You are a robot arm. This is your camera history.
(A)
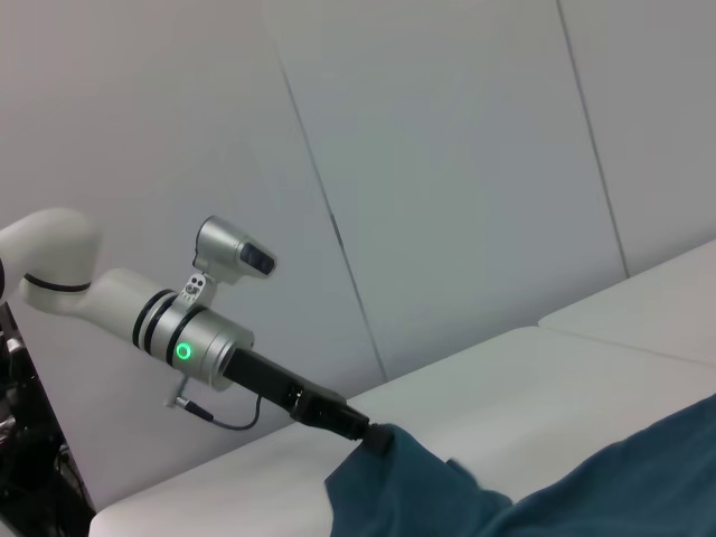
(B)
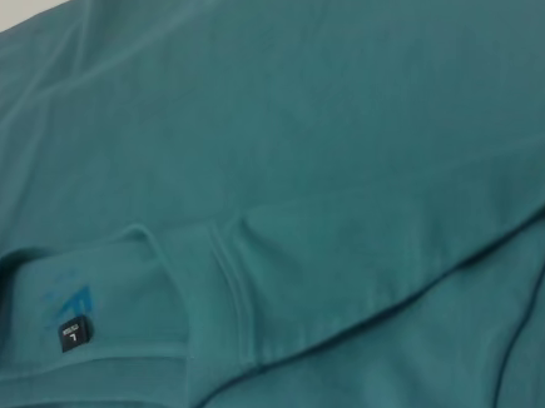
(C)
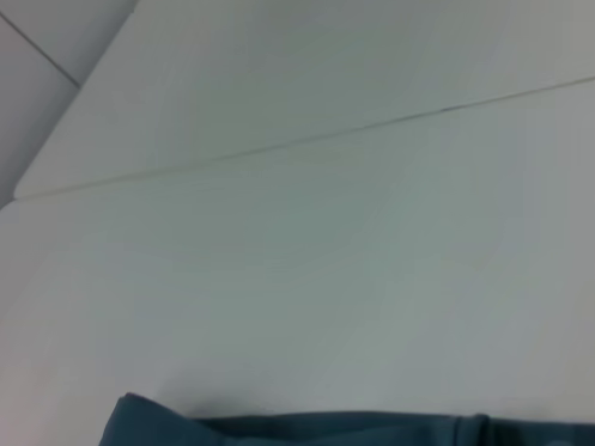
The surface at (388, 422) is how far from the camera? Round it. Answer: The camera is 0.32 metres from the surface at (388, 422).
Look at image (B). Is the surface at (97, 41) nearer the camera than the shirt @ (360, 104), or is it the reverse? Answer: The shirt @ (360, 104), by the look of it.
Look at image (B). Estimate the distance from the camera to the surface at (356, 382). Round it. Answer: Looks like 0.25 metres.
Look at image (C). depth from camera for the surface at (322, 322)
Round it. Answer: The camera is 0.40 metres from the surface at (322, 322).
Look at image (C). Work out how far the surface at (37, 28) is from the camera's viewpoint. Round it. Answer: It's roughly 0.93 metres from the lens.
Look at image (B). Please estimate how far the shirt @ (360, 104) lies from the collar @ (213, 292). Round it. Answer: That's roughly 0.11 metres.
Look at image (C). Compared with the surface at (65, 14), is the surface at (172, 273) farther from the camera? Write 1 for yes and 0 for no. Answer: 0
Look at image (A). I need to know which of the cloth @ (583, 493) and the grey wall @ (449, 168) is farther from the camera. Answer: That's the grey wall.
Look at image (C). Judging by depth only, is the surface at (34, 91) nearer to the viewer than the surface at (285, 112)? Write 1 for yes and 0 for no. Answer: 0
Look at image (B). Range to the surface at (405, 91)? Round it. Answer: 0.34 metres from the camera.
